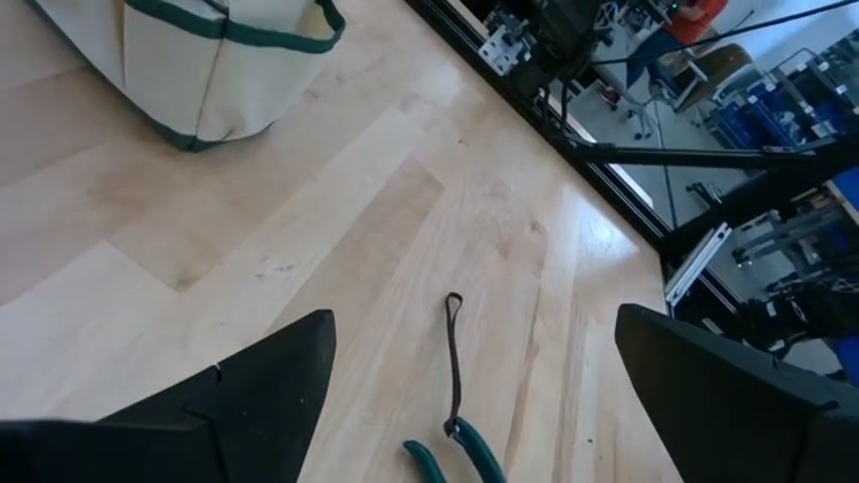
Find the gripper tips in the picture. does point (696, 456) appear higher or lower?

In the picture, point (696, 456) appears lower than the gripper tips.

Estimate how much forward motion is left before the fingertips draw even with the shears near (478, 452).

0.115 meters more.

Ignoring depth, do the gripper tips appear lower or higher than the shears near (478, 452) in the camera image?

In the camera image, the gripper tips appear higher than the shears near (478, 452).

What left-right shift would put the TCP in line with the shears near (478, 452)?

Roughly 0.018 meters to the right.

